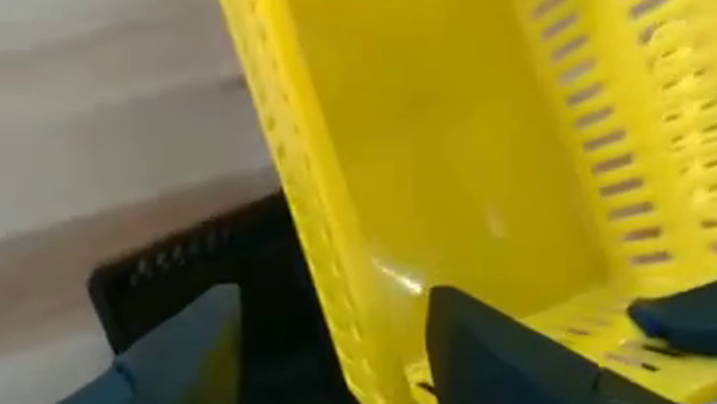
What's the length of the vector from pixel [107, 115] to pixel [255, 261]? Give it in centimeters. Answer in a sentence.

The segment joining pixel [107, 115] and pixel [255, 261] has a length of 8.9 cm.

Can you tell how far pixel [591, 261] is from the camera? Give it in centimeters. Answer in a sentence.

Pixel [591, 261] is at a depth of 25.3 cm.

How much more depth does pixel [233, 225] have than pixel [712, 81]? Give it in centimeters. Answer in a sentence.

Relative to the camera, pixel [233, 225] is deeper than pixel [712, 81] by 6.2 cm.

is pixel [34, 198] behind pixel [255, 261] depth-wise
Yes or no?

No.

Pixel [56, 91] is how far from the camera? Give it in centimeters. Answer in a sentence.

The distance from the camera to pixel [56, 91] comes out to 24.9 cm.

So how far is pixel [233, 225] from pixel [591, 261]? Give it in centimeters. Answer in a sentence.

The straight-line distance between pixel [233, 225] and pixel [591, 261] is 14.6 cm.

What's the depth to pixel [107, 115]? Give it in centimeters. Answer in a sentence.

Pixel [107, 115] has a depth from the camera of 25.9 cm.

